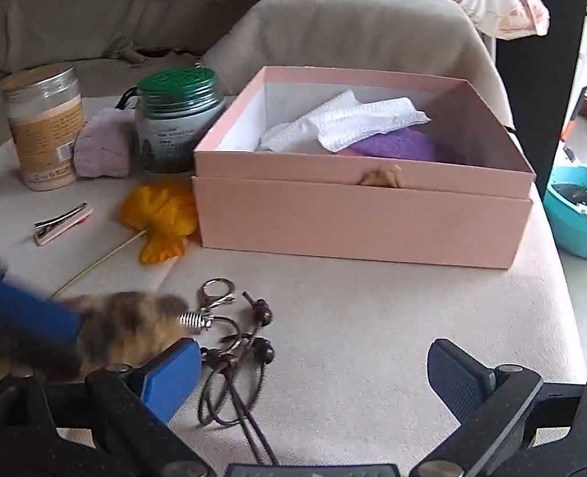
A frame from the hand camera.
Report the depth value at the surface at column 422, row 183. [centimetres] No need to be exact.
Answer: 23 centimetres.
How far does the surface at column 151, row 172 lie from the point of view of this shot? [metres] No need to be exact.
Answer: 0.36 metres.
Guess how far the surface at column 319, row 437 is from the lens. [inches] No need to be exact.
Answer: 7 inches.
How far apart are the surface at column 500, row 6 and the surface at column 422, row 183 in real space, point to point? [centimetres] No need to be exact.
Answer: 50 centimetres.
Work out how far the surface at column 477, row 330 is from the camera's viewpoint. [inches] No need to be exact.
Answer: 9 inches.
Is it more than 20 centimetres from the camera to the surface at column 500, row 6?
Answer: Yes.
